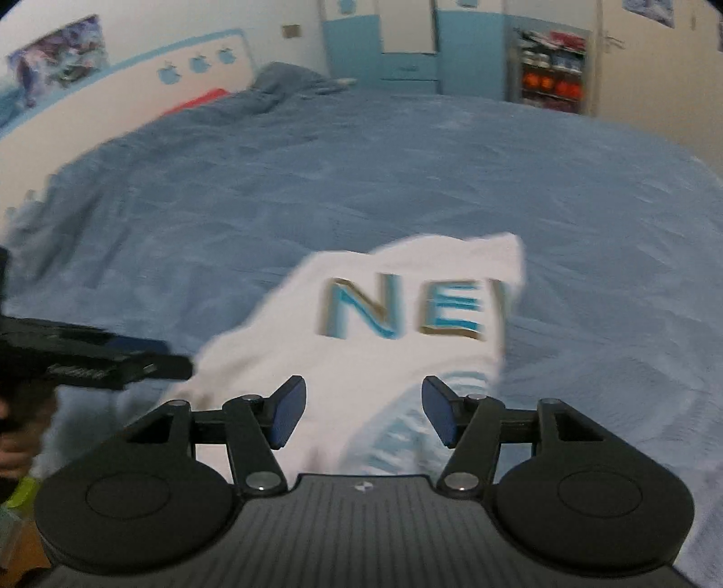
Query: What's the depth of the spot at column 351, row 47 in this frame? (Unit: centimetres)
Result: approx. 163.8 centimetres
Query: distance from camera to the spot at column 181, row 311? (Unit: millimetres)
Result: approx. 413 millimetres
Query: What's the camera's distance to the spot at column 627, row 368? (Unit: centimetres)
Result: approx. 26.5 centimetres
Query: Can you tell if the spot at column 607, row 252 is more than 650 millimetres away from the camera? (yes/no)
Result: no
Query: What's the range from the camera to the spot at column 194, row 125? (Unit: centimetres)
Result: approx. 85.4 centimetres
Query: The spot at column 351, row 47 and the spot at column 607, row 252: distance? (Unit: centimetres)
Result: approx. 203.0 centimetres
